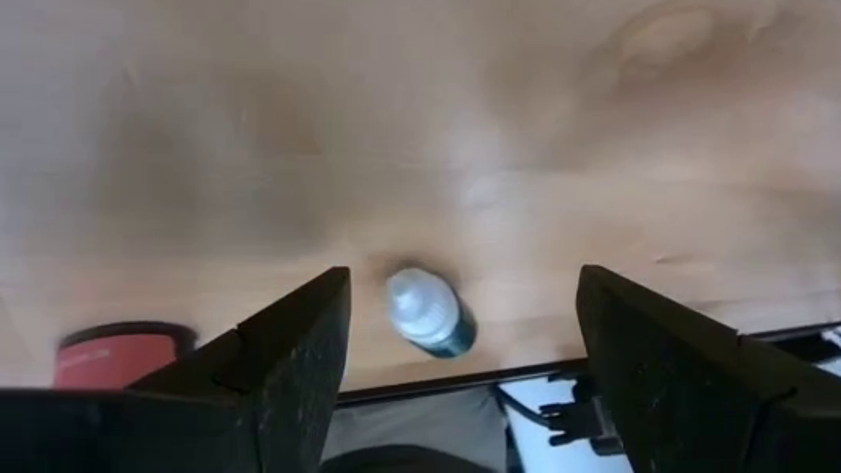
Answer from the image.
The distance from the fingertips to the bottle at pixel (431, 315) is 0.8in.
